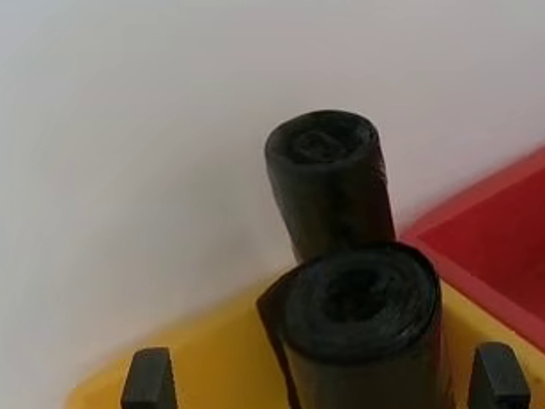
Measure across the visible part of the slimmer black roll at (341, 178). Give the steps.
Physical span ~ 4.3 cm
Endpoints: (273, 196), (384, 168)
Span in the image = sqrt((384 - 273)**2 + (196 - 168)**2) = 114 px
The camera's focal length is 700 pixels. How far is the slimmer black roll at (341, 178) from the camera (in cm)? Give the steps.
Depth = focal length * physical span / span in the image = 700 * 4.3 / 114 = 26.4 cm
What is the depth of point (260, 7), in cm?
27.7
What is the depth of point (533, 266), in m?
0.42
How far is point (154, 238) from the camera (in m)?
0.31
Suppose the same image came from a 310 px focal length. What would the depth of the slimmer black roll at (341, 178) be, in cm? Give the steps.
Depth = focal length * physical span / span in the image = 310 * 4.3 / 114 = 11.7 cm
